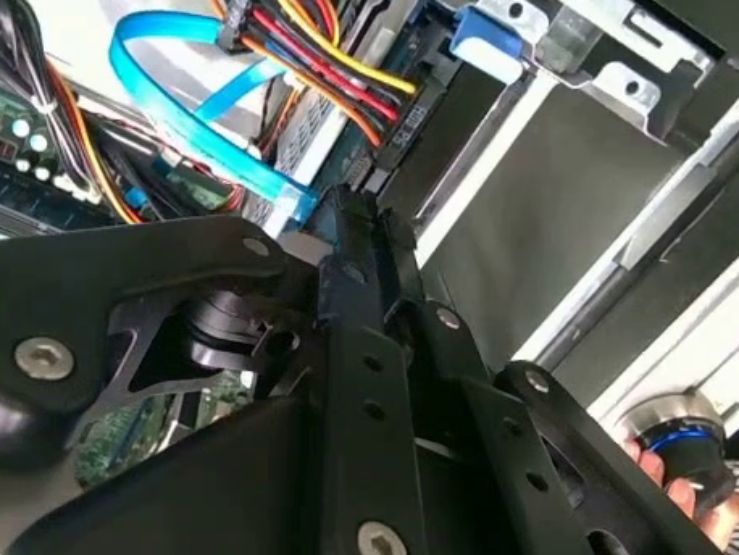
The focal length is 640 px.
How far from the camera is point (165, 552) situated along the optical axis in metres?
0.059

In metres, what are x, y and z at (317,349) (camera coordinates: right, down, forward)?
(-0.008, 0.011, 0.094)

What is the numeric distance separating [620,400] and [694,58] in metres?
0.336

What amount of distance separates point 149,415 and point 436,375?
11.31 inches

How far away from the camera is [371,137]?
6.22 inches

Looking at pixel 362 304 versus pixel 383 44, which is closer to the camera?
pixel 362 304

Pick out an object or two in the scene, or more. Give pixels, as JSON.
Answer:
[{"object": "blue flat cable", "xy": [199, 113]}]

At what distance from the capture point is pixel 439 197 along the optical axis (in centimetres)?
17.5

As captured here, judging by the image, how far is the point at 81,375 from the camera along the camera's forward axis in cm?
6.9

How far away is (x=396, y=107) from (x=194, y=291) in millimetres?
79

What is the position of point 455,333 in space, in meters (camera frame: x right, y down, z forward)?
(0.016, 0.011, 0.125)

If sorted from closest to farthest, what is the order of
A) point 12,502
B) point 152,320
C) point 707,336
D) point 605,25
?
1. point 12,502
2. point 152,320
3. point 605,25
4. point 707,336

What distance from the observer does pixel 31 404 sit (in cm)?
6.3

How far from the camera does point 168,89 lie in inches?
11.79

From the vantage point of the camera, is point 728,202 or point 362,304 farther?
point 728,202

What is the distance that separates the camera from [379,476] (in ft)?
0.238

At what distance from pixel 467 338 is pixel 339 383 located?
0.153ft

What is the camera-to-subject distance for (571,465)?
108 millimetres
